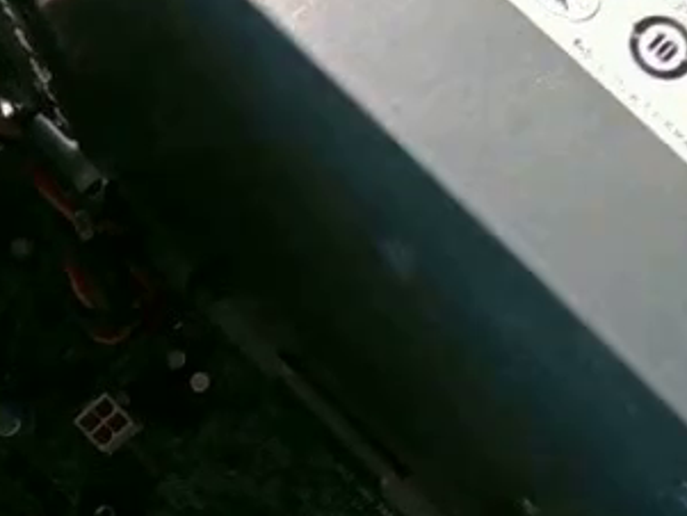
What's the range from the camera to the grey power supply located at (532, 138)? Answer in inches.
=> 3.4 in
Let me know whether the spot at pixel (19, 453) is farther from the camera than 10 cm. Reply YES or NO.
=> YES
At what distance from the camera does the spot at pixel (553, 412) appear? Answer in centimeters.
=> 10.8 cm
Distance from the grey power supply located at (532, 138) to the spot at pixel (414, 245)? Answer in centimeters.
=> 2.2 cm
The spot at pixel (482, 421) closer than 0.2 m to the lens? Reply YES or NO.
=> YES
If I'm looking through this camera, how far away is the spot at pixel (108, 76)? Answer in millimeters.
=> 159 mm
